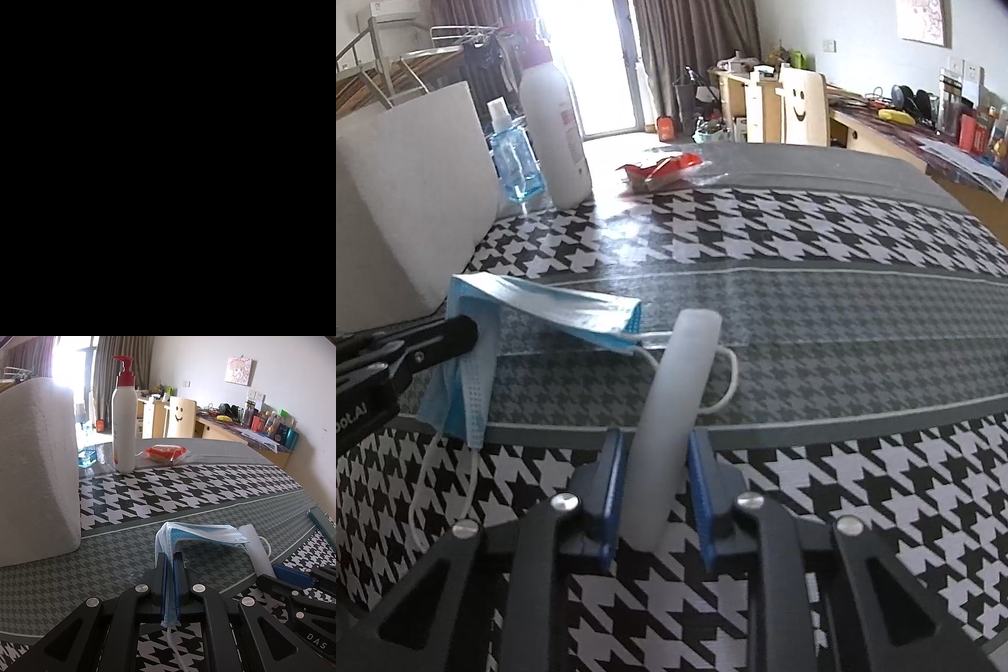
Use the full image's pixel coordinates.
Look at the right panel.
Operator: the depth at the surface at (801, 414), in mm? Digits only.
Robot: 133
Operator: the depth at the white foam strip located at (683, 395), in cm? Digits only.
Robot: 13.1
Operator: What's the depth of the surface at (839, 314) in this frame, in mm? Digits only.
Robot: 169
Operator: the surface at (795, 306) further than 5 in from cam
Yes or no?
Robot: yes
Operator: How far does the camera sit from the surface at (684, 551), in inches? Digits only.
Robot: 4.0
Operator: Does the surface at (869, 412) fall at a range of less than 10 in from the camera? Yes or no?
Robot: yes
